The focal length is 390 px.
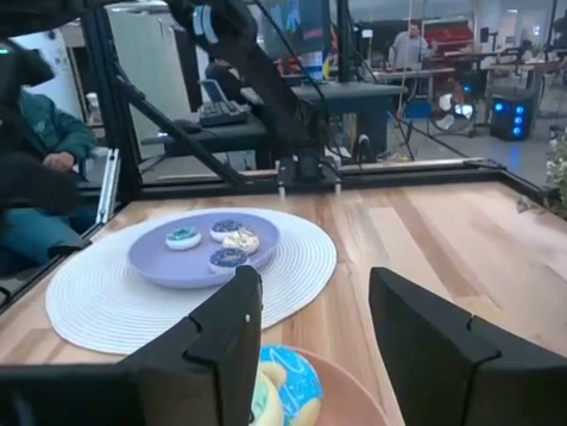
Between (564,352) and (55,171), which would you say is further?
(564,352)

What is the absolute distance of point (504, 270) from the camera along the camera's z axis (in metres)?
0.44

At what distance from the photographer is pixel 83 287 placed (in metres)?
0.46

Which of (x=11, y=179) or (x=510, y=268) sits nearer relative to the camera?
(x=11, y=179)

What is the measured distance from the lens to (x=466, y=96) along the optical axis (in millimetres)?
3677

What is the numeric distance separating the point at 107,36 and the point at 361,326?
631mm

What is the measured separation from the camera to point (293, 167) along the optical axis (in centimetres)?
77.0

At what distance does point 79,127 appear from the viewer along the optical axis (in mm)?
1681

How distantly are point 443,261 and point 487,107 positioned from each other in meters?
3.80

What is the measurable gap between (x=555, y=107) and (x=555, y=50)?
1.613 feet

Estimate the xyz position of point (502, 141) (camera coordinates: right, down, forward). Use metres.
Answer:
(2.036, -0.670, 3.608)

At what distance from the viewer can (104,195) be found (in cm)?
68.4

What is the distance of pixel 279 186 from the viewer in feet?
2.41

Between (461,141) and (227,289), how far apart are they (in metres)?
4.08

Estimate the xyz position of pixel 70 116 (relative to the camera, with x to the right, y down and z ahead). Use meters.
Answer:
(-0.942, -0.429, 1.697)

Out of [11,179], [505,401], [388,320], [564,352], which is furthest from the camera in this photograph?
[564,352]

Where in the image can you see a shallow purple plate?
[155,267]

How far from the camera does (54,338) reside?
0.37 meters
